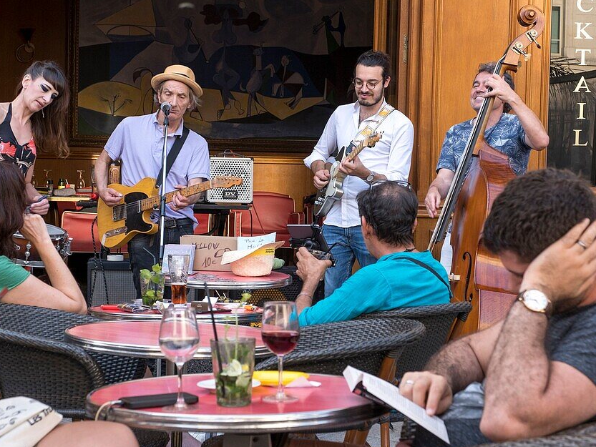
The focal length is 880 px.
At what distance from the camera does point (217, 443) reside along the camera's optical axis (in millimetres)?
2413

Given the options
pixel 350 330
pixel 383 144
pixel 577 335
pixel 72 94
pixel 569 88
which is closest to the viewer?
pixel 577 335

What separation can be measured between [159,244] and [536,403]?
12.0 ft

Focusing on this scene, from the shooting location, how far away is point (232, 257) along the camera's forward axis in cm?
440

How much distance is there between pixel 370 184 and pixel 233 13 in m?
6.85

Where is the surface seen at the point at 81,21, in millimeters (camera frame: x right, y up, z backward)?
(-2723, 2543, -11024)

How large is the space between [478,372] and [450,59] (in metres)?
4.23

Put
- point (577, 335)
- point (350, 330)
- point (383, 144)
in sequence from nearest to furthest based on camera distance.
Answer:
point (577, 335) < point (350, 330) < point (383, 144)

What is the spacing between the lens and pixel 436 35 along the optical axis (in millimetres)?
6011

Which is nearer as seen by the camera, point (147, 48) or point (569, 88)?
point (569, 88)

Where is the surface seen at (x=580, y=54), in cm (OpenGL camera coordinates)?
(198, 118, -619)

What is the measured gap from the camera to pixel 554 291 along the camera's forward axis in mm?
1718

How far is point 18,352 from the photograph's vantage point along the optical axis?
265 cm

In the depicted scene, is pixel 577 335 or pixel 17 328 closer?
pixel 577 335

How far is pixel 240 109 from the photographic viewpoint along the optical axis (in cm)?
1133

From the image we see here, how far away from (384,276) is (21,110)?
9.45ft

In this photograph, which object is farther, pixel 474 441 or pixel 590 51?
pixel 590 51

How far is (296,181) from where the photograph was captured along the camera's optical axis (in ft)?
36.7

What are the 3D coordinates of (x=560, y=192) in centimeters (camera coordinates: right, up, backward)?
(51, 6, -173)

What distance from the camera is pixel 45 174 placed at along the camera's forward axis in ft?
35.8

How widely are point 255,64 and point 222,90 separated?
1.77 ft

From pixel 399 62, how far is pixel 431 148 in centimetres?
66

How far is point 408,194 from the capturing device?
125 inches
